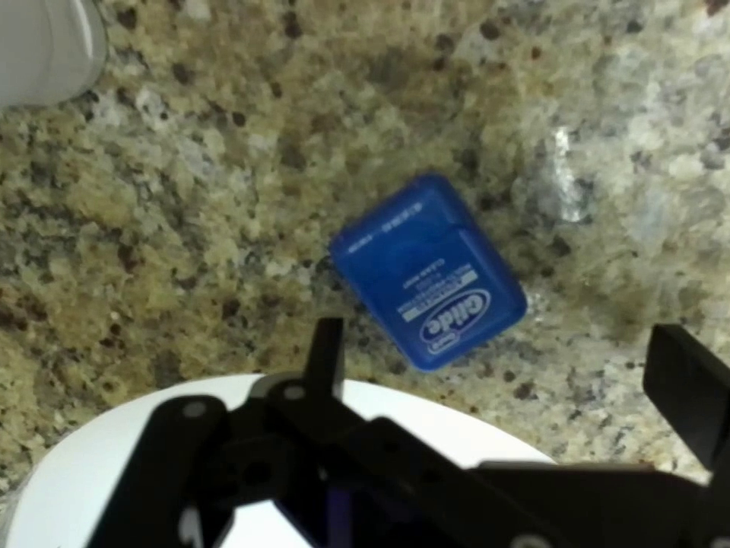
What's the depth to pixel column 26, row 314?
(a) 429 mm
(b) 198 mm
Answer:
(b)
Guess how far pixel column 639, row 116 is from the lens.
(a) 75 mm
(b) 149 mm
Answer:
(b)
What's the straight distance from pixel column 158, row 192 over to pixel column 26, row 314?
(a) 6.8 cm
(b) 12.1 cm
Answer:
(a)
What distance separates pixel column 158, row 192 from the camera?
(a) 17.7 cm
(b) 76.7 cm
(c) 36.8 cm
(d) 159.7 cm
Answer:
(a)
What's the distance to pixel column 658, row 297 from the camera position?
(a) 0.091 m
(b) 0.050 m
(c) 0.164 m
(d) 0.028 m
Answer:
(c)
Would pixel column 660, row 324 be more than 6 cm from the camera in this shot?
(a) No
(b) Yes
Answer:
(b)
